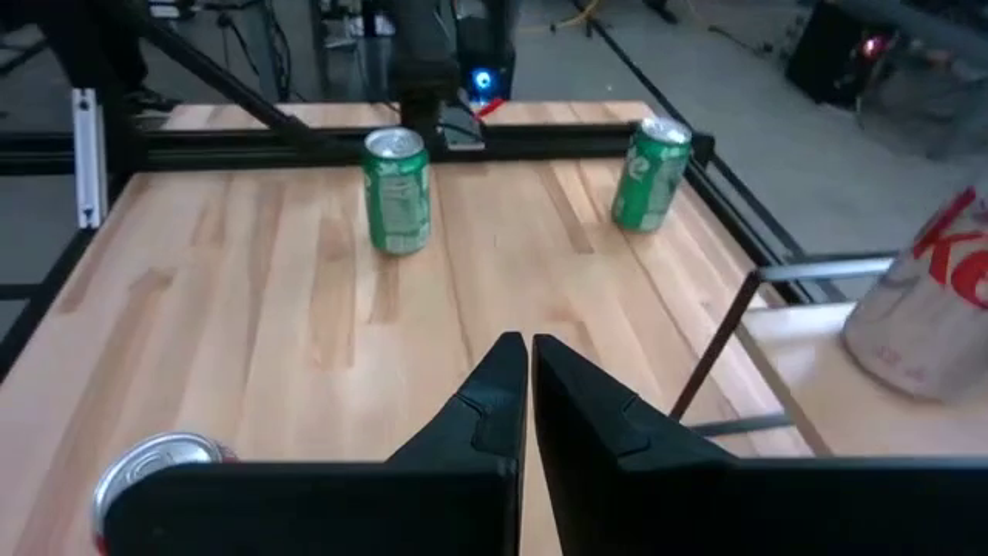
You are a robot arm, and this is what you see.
Looking at the green Sprite can at (395, 155), how wide is it? In meters, please. Tell me briefly.

Just about 0.061 m.

distance camera the grey-white can at (173, 448)
In meters, please. Tell me briefly.

Close to 0.245 m.

I need the length of the green Sprite can at (395, 155). In meters, please. Tell me briefly.

I make the green Sprite can at (395, 155) about 0.128 m.

Estimate the camera's range to the green Sprite can at (395, 155). In meters, please. Tell me briefly.

I'd estimate 0.464 m.

